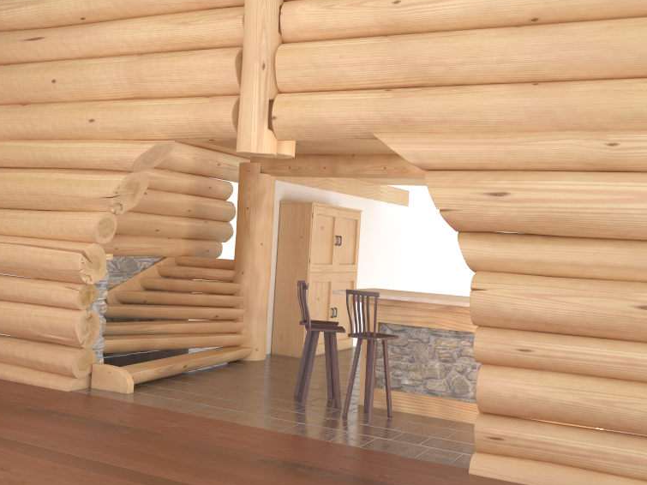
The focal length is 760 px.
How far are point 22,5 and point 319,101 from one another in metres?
4.18

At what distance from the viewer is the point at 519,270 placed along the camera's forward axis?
6195 millimetres

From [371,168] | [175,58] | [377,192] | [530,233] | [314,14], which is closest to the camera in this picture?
[530,233]

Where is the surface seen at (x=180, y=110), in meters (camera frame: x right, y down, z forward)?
(-1.45, -1.33, 7.67)

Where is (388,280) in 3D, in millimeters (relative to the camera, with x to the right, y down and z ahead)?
(1382, 809, 16140)

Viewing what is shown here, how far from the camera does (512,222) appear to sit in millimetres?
6103

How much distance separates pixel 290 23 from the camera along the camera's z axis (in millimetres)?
7198

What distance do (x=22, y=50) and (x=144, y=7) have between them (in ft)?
5.97

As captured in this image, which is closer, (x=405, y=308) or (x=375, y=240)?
(x=405, y=308)

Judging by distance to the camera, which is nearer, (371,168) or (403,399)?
(403,399)

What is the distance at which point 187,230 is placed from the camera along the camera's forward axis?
1180cm

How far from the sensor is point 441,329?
8131 mm

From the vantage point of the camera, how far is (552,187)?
19.5ft

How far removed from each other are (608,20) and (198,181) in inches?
292

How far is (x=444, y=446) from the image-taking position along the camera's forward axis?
22.6ft

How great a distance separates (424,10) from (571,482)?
404cm

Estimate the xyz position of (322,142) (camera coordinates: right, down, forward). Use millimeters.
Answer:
(-11, -1248, 9512)

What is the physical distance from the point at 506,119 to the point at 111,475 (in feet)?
13.5

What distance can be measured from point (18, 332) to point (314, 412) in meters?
3.54

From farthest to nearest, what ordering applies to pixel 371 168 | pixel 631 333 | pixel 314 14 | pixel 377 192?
1. pixel 377 192
2. pixel 371 168
3. pixel 314 14
4. pixel 631 333

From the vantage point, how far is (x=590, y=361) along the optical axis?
19.0ft

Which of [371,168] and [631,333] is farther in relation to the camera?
[371,168]

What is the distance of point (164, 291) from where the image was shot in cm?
1112
